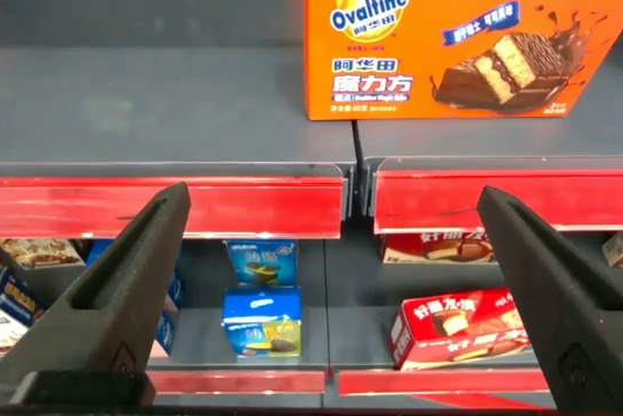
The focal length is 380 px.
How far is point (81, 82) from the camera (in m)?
0.290
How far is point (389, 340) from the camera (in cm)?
57.5
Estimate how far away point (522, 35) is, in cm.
21.2
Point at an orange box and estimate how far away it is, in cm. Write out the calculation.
Position in the image: (463, 52)
Opposite edges: (305, 60), (603, 60)
Span in pixels = 603 - 305 = 298 px
Actual span ≈ 17.9 cm
Distance from the camera = focal length × actual span / span in pixels = 380 × 17.9 / 298 = 22.8 cm
